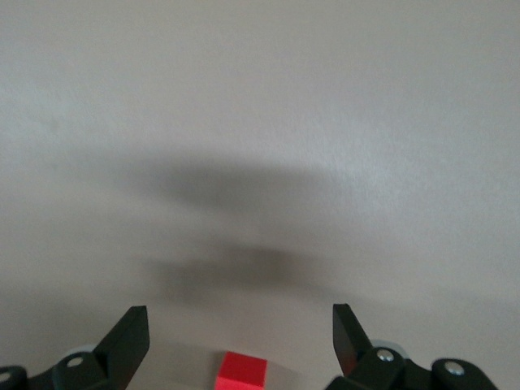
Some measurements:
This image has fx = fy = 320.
How far are you from the red cube at 242,373? Measure from the fingertips. I need it in centimeters.
Approximately 11.0 cm
